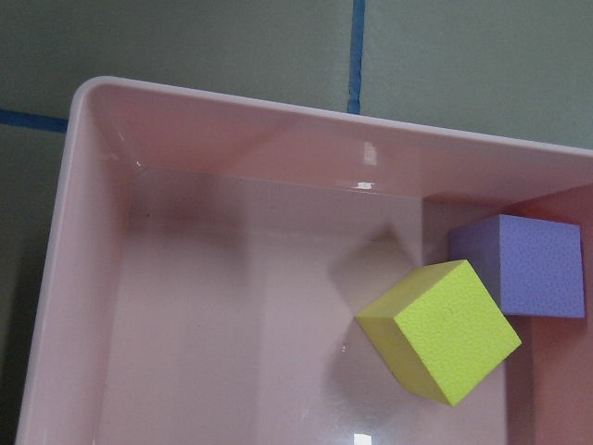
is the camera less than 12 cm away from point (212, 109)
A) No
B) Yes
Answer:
A)
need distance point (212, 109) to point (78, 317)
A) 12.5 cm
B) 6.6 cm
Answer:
A)
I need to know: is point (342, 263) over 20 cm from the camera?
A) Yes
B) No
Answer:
A)
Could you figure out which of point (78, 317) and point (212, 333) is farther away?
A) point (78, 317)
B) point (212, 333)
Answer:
B)
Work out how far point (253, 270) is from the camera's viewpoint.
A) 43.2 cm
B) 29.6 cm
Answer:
B)
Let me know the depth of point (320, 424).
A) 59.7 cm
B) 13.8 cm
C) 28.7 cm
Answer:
C)
